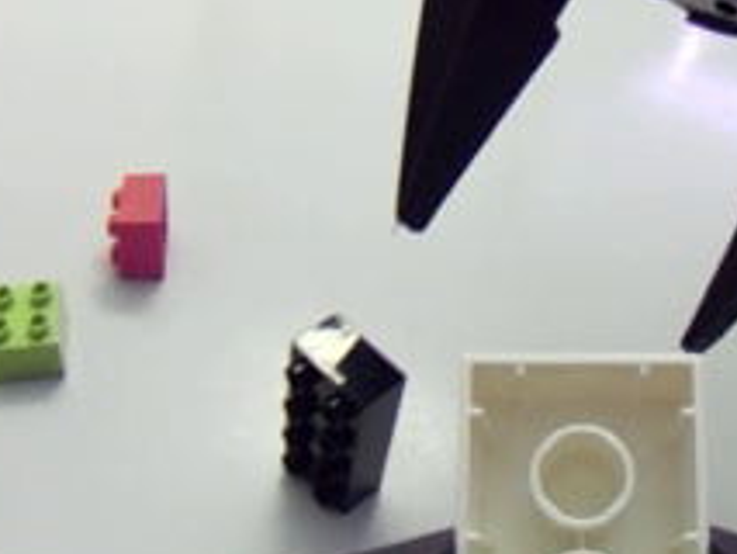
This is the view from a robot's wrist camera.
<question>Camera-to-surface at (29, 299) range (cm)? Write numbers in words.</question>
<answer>Twenty-eight centimetres.</answer>
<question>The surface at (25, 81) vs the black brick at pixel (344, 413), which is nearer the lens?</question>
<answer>The black brick at pixel (344, 413).</answer>
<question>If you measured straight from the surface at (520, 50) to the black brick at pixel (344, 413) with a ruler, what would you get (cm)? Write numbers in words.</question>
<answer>Eleven centimetres.</answer>
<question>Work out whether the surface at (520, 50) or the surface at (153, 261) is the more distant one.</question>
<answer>The surface at (153, 261).</answer>
